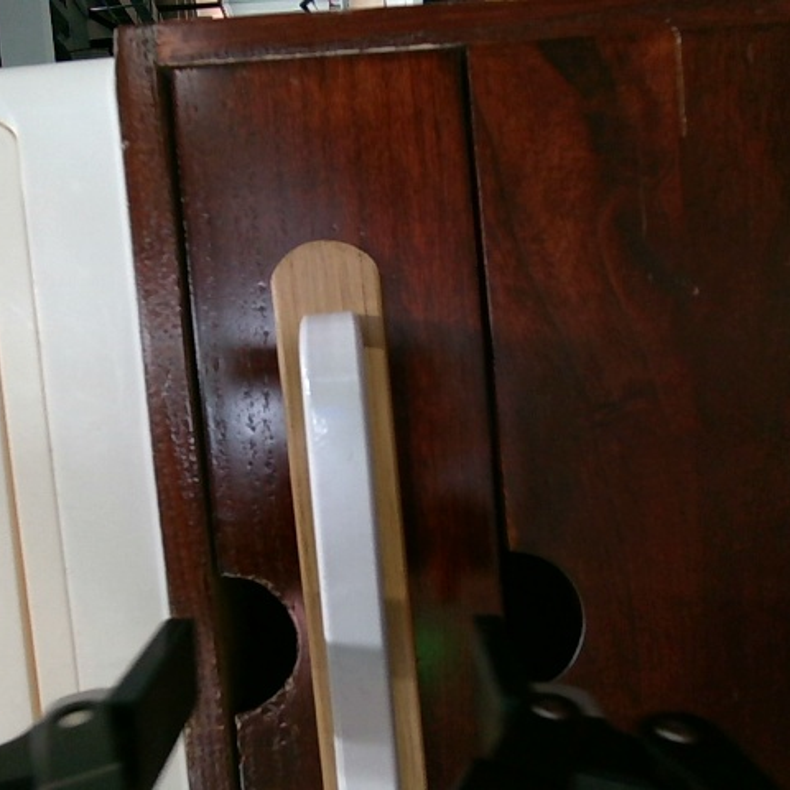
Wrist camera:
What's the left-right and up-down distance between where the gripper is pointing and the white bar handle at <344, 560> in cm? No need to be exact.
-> Right by 1 cm and up by 2 cm
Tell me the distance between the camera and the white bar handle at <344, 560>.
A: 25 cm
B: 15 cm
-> B: 15 cm
